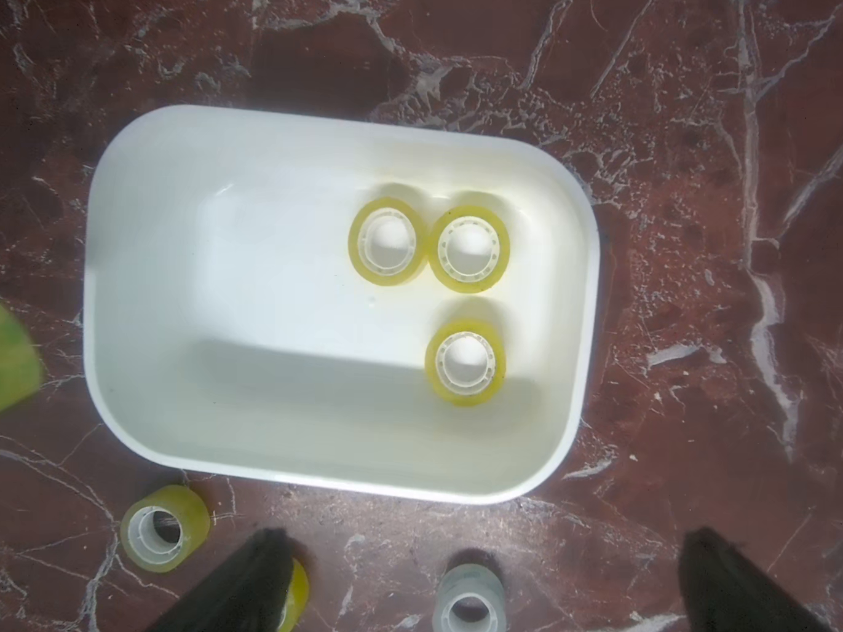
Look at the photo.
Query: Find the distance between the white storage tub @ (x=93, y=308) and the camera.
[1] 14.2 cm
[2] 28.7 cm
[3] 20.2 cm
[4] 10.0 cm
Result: [3] 20.2 cm
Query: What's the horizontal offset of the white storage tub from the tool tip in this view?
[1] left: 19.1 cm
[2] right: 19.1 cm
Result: [1] left: 19.1 cm
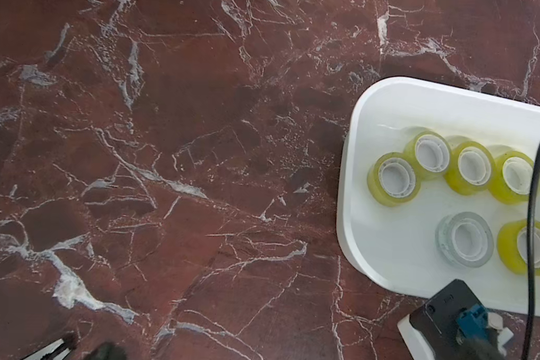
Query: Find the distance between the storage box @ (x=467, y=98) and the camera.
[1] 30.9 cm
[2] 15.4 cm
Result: [1] 30.9 cm
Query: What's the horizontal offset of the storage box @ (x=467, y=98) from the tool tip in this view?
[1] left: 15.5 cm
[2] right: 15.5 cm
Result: [2] right: 15.5 cm
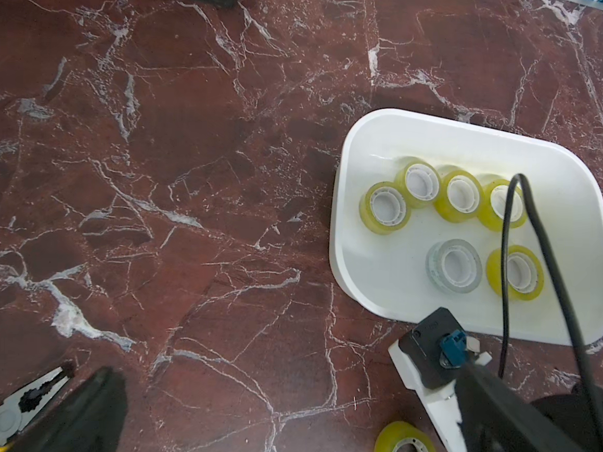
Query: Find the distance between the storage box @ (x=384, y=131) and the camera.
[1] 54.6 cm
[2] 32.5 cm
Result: [2] 32.5 cm
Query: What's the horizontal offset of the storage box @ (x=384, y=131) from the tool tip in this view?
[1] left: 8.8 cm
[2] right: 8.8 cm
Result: [2] right: 8.8 cm
